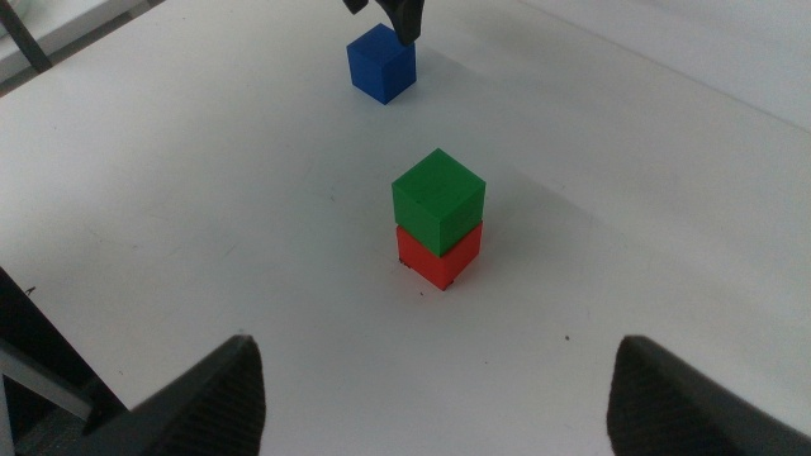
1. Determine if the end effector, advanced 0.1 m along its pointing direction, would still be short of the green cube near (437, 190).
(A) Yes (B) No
(A) Yes
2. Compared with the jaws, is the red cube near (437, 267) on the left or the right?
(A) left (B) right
(B) right
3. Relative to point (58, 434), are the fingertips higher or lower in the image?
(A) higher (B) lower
(A) higher
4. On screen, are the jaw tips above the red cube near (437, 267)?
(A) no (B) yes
(A) no
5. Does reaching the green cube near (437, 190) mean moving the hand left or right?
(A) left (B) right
(B) right
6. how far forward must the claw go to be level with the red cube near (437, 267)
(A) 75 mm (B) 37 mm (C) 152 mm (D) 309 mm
(D) 309 mm
